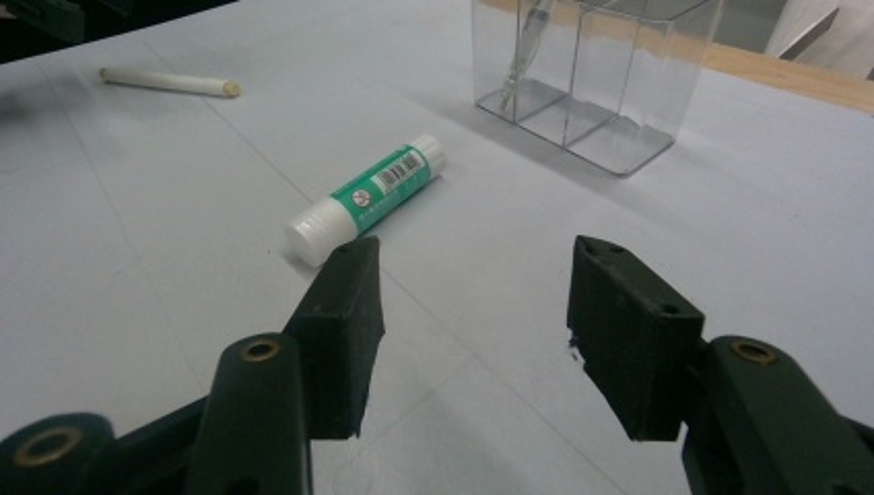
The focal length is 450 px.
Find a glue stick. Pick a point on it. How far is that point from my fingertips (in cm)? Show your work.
Where the fingertips would meet: at (471, 272), depth: about 11.2 cm
Glue stick: at (345, 213), depth: about 21.7 cm
Forward = object depth - fingertip depth = 21.7 - 11.2 = 10.5 cm
Right of the fingertips: about -5.3 cm
Down from the fingertips: about -2.2 cm
Distance = sqrt(forward^2 + right^2 + down^2) = sqrt(10.5^2 + (-5.3)^2 + (-2.2)^2) = 12.0 cm
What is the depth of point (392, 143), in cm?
29.7
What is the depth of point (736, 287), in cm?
19.6
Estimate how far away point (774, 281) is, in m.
0.196
